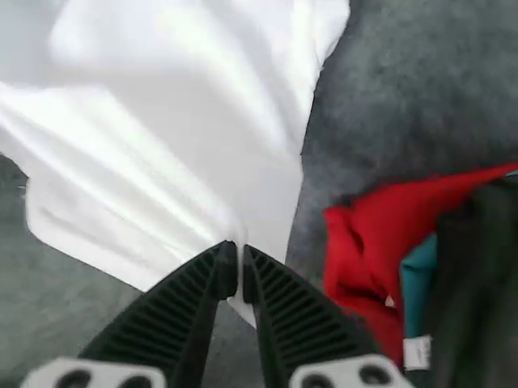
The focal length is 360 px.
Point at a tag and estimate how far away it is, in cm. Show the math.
Location: (416, 347)
Edge pixels: (417, 337), (419, 369)
Size in the image = sqrt((419 - 417)^2 + (369 - 337)^2) = 32 px
Physical size ≈ 1.5 cm
Distance from the camera = focal length * physical size / size in the image = 360 * 1.5 / 32 = 16.9 cm
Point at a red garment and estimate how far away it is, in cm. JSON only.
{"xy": [373, 234], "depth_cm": 20.0}
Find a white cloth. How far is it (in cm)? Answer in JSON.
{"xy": [103, 121], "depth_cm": 18.8}
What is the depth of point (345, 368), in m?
0.074
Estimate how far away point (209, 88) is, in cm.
19.7
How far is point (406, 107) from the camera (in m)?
0.229
